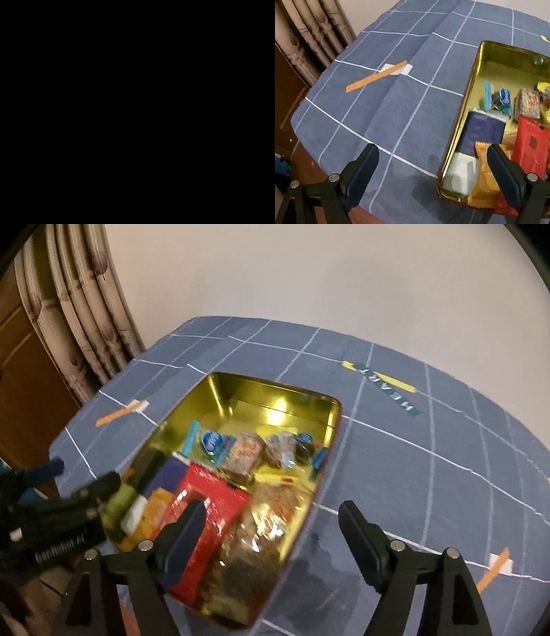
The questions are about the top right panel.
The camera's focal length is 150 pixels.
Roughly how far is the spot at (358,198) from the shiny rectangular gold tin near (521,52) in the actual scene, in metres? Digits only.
0.280

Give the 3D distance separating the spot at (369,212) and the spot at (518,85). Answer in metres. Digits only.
0.303

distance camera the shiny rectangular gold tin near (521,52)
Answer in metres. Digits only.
0.193

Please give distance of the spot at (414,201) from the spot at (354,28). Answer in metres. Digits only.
0.991

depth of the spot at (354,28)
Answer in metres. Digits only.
0.831

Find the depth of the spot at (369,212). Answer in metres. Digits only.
0.178

